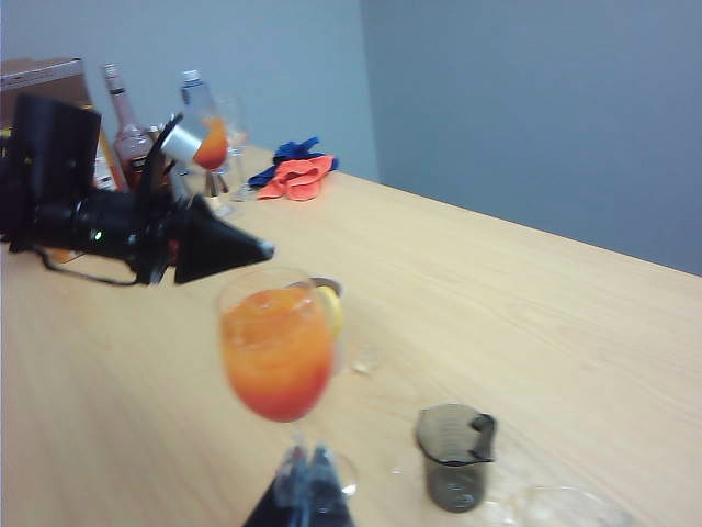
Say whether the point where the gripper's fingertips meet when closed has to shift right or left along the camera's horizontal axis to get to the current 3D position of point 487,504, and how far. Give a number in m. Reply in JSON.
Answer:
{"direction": "right", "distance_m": 0.111}

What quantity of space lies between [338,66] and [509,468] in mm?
2072

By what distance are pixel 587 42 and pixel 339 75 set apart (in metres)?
1.060

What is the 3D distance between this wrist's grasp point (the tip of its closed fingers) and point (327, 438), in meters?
0.398

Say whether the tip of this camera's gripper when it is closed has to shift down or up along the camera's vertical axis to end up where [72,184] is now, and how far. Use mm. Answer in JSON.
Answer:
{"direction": "up", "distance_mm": 97}

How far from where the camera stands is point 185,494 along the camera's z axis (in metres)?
0.438

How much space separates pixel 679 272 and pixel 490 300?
0.236 metres

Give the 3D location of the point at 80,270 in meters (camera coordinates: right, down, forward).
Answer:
(-0.471, 0.015, 0.853)

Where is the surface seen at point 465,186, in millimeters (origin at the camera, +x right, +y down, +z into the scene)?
(479, -335, 2207)

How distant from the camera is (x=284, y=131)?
2.120 metres

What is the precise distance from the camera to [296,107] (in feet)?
6.968

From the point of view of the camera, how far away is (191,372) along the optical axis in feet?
1.908

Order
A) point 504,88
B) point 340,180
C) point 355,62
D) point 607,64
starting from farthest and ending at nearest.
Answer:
point 355,62 > point 504,88 > point 607,64 > point 340,180

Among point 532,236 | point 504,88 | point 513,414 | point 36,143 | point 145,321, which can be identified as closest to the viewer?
point 36,143

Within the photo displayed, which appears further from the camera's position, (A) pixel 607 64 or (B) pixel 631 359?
(A) pixel 607 64

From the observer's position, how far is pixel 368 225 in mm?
857

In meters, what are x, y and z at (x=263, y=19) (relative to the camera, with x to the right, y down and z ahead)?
(-0.351, -0.911, 1.884)

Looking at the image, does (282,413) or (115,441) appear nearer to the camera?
(282,413)

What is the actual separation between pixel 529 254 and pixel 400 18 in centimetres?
165.5

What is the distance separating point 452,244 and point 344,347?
27.1 centimetres

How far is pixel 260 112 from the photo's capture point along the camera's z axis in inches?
78.96

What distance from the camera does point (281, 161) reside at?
3.670ft

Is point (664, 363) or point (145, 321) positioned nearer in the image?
point (664, 363)

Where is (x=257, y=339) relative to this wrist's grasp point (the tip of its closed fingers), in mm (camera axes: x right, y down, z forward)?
(-53, 11, 215)

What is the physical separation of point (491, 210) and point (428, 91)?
57.1 centimetres

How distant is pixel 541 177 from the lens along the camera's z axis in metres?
1.866

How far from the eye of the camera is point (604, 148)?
64.11 inches
